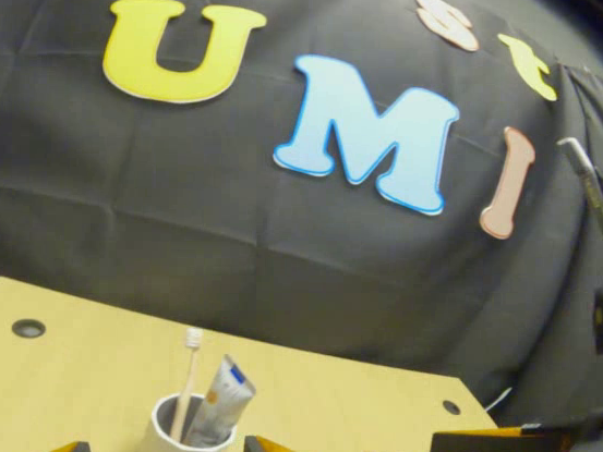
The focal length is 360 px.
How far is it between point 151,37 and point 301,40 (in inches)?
13.67

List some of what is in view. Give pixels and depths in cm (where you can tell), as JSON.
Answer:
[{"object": "white cup", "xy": [167, 449], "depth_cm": 22.8}, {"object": "toothpaste tube", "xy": [224, 400], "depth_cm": 24.8}, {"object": "toothbrush", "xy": [190, 370]}]

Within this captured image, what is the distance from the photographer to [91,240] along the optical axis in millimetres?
694

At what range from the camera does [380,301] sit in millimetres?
861

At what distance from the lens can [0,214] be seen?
624 millimetres

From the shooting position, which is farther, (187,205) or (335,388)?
(187,205)

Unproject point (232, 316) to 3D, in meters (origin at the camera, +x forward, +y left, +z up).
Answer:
(0.792, 0.159, -0.244)

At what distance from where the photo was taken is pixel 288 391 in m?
0.559

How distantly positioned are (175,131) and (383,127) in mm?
475

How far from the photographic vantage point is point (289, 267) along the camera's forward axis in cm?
80.3

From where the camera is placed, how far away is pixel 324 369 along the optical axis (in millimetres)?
688

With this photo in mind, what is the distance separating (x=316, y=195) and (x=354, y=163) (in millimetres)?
126

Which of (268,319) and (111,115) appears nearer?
(111,115)

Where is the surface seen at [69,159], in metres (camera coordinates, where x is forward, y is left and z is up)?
(0.659, 0.505, 0.199)

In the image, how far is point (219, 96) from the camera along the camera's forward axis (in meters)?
0.726

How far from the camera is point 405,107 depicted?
2.586 ft

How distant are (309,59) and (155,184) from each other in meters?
0.500

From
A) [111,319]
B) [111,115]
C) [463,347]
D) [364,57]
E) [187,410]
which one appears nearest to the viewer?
[187,410]
